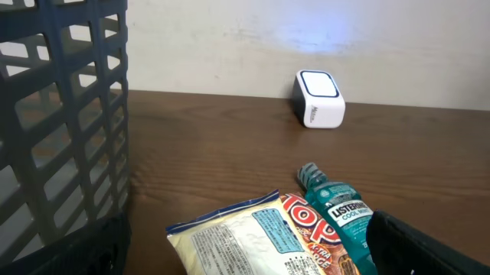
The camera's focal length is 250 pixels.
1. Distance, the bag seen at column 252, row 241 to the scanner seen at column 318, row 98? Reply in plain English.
The distance of the bag seen at column 252, row 241 from the scanner seen at column 318, row 98 is about 336 millimeters.
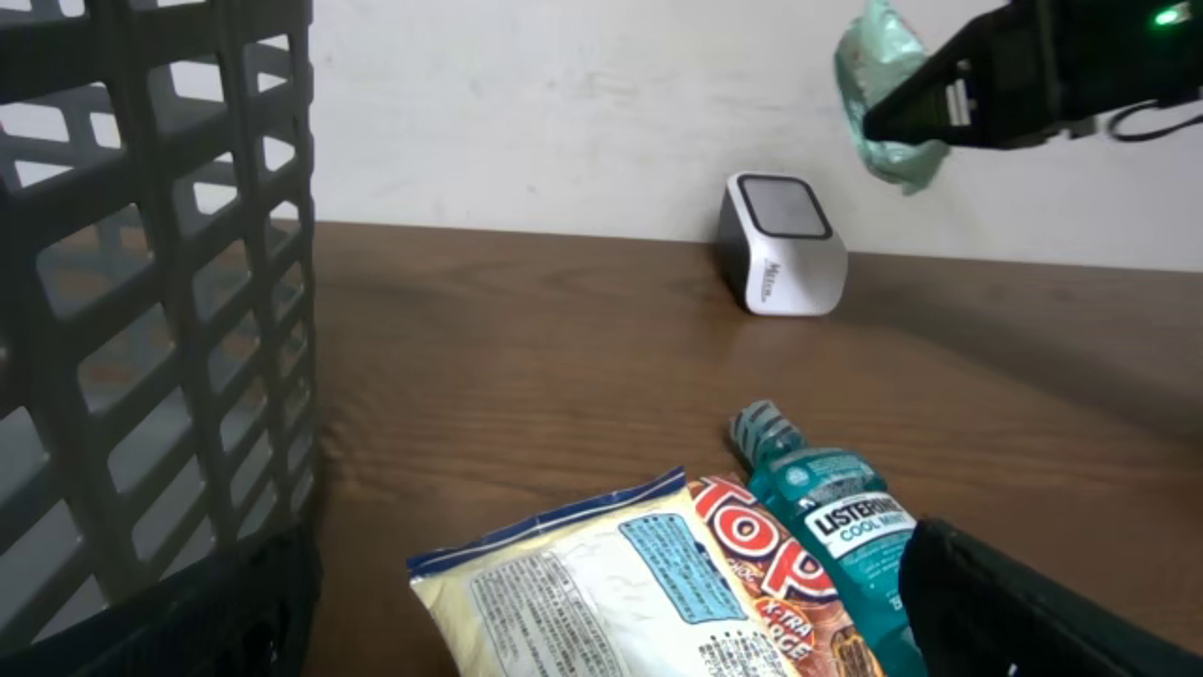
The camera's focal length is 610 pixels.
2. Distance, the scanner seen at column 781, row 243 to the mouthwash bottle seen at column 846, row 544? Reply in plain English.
The distance of the scanner seen at column 781, row 243 from the mouthwash bottle seen at column 846, row 544 is about 272 millimeters.
